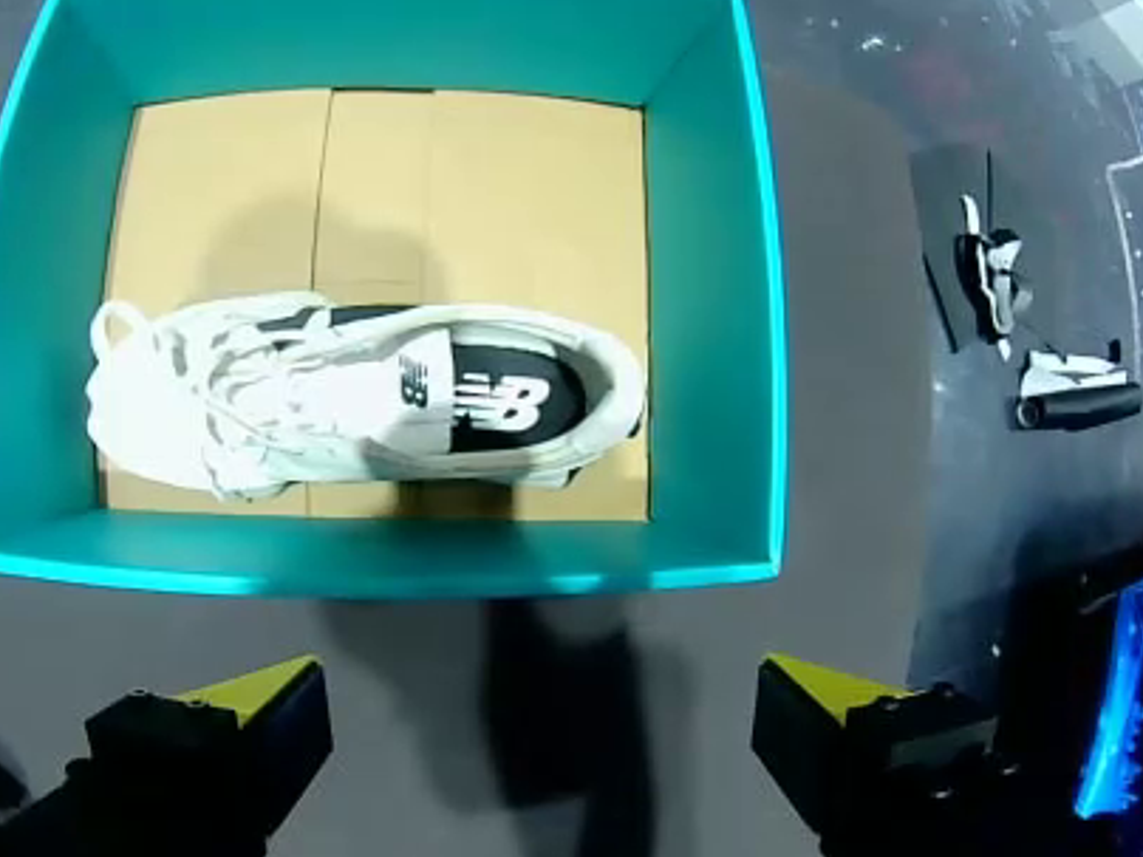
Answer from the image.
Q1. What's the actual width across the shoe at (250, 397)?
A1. 73 mm

